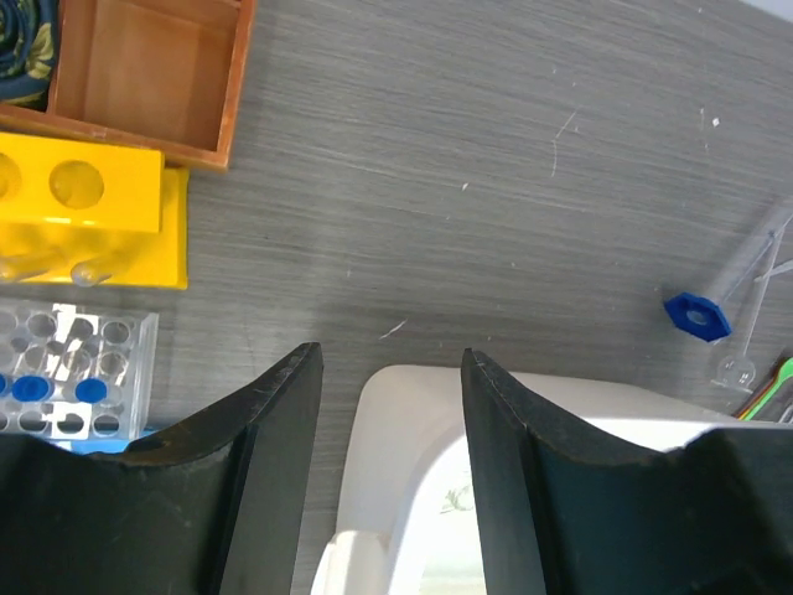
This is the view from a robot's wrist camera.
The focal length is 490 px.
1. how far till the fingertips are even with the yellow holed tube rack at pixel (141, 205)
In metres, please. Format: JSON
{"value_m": 0.095}
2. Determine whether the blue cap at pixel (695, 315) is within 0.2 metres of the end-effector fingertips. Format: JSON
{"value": false}
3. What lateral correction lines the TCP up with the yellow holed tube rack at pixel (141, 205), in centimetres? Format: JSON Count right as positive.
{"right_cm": -11.8}
